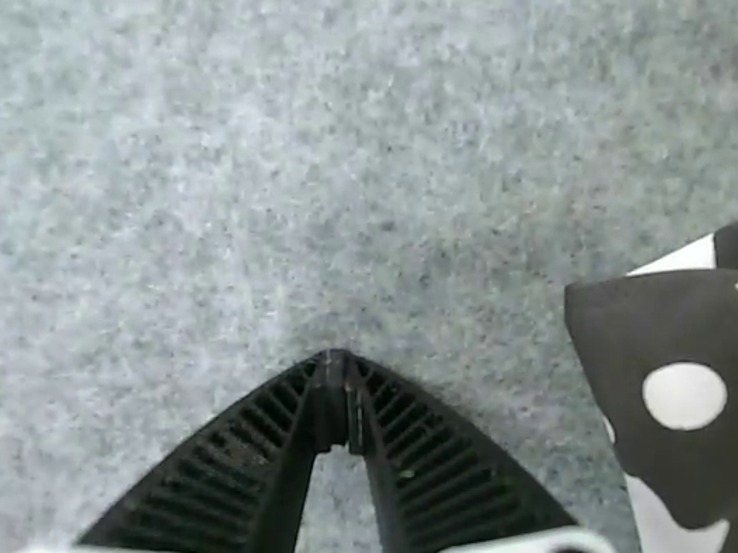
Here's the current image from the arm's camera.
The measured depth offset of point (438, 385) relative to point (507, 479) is 28 millimetres.
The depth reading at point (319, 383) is 112 millimetres.
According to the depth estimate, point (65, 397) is 124 millimetres from the camera.
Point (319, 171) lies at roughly 114 millimetres from the camera.
